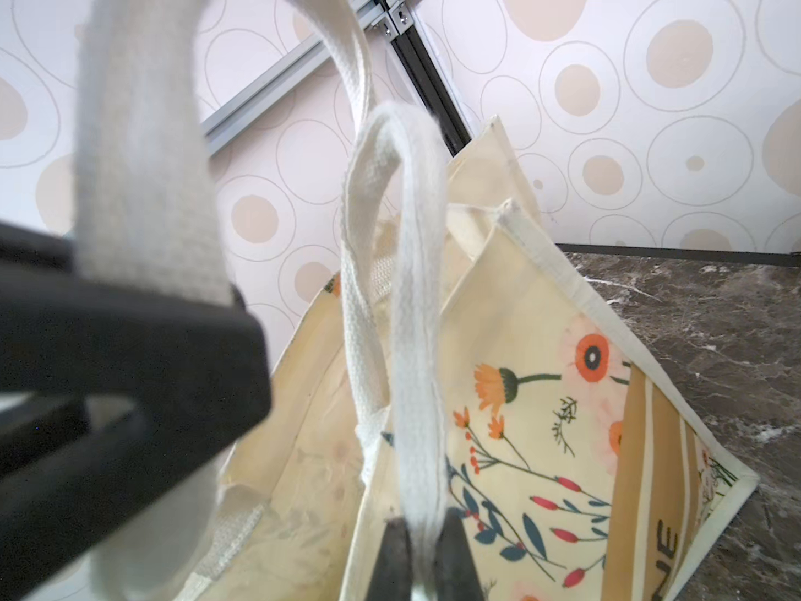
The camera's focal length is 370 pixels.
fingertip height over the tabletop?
I'd estimate 28cm.
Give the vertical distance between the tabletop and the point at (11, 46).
Its height is 56cm.
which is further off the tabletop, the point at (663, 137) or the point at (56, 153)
It's the point at (56, 153).
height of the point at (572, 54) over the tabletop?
Its height is 24cm.
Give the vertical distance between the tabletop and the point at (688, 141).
Its height is 12cm.
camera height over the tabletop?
It's 37cm up.
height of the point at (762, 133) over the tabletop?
It's 12cm up.
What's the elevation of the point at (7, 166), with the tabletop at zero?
Its height is 49cm.
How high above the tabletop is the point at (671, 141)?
It's 12cm up.
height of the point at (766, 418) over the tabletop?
It's 0cm up.
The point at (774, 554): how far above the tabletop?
Its height is 0cm.
